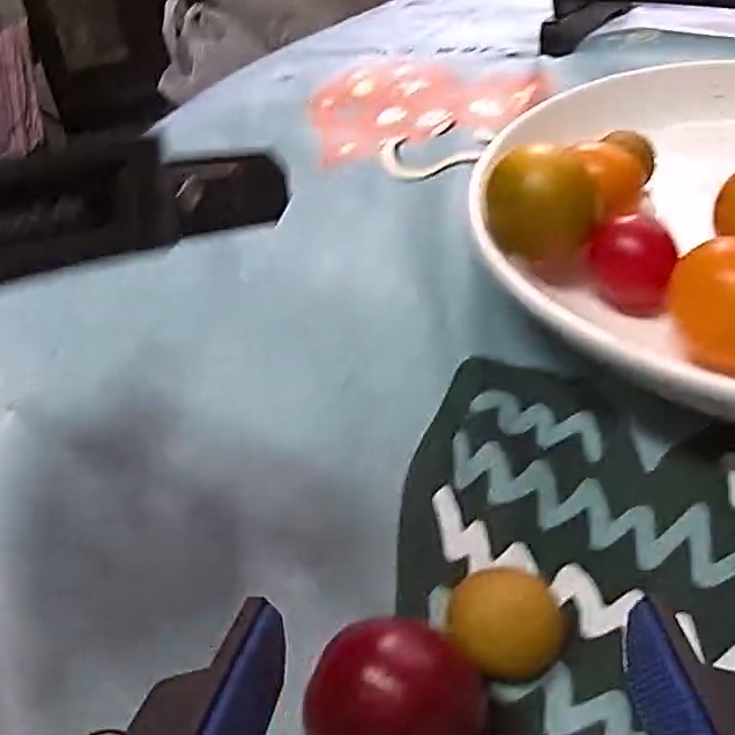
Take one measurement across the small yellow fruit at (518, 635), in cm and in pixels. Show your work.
Real span ≈ 2.7 cm
Endpoints: (469, 577), (545, 668)
Span in pixels = √((545 − 469)² + (668 − 577)²) = 119 px
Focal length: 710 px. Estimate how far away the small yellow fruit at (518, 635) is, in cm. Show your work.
Distance = focal length × real span ÷ span in pixels = 710 × 2.7 ÷ 119 = 16.1 cm
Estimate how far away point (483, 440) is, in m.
0.211
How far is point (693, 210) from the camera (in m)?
0.267
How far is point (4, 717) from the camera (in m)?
0.164
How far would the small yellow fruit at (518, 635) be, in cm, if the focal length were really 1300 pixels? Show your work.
Distance = focal length × real span ÷ span in pixels = 1300 × 2.7 ÷ 119 = 29.5 cm
